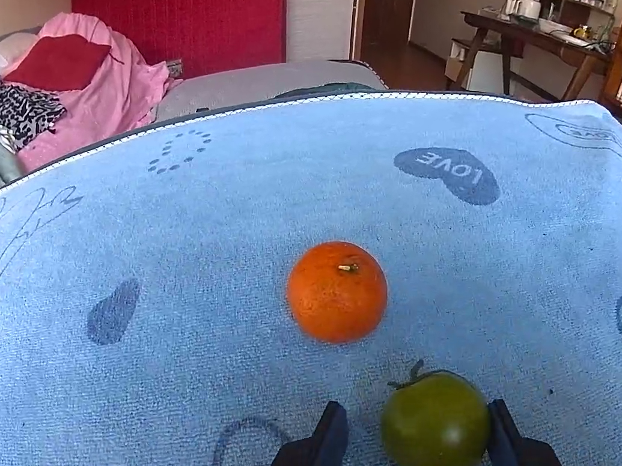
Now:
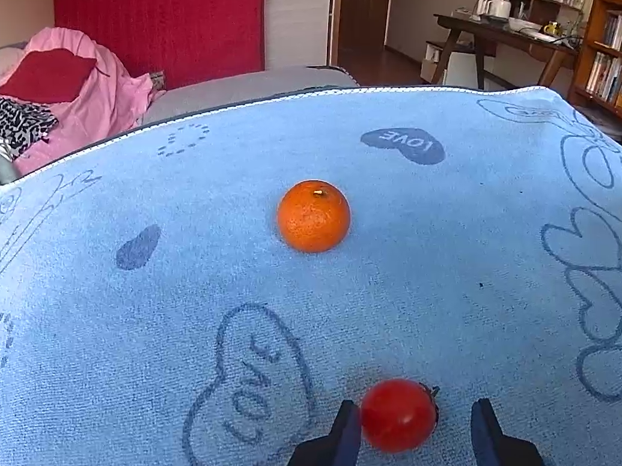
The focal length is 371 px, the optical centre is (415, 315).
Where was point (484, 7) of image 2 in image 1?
[513, 6]
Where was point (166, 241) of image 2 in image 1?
[145, 306]
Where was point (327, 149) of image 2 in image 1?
[352, 174]
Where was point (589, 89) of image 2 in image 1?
[620, 97]
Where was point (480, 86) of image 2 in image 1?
[507, 88]
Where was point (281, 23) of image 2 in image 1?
[304, 15]
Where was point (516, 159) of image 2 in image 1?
[580, 199]
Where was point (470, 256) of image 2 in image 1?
[538, 348]
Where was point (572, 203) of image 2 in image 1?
out of view
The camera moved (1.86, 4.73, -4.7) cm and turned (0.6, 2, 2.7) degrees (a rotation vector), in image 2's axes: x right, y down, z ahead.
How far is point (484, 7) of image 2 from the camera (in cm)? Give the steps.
Match in image 1: (513, 6)
Lens distortion: too large to triangulate
Depth ≈ 162.6 cm
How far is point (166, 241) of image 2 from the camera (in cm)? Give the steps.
Match in image 1: (145, 306)
Lens distortion: too large to triangulate
Depth ≈ 18.2 cm
